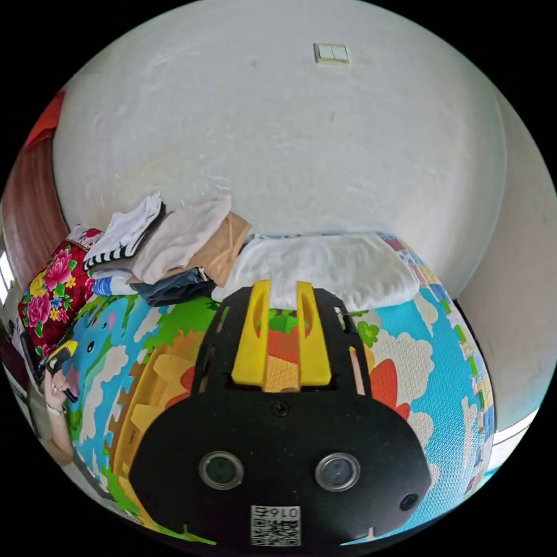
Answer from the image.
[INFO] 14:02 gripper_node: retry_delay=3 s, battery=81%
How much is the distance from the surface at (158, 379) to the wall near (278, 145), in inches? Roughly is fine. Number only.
33
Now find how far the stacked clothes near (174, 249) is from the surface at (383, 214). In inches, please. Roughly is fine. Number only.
33
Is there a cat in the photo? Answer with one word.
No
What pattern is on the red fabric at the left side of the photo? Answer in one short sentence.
It has a pattern of pink flowers with green leaves and yellow touches.
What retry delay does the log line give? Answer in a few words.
3 s
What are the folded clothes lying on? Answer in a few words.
a colorful play mat
